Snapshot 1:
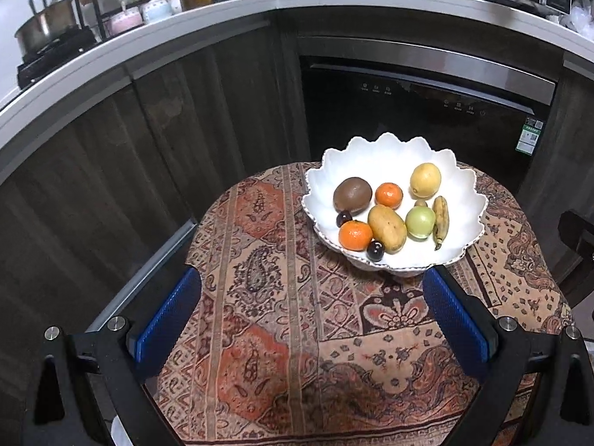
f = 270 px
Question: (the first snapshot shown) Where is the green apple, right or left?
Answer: right

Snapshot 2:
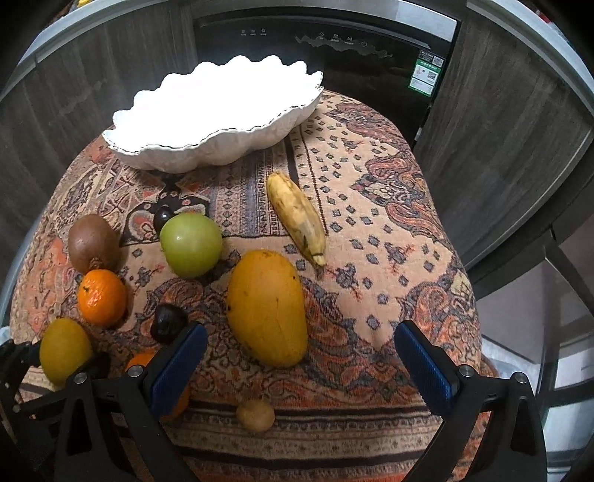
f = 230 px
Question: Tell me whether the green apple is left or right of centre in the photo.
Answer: left

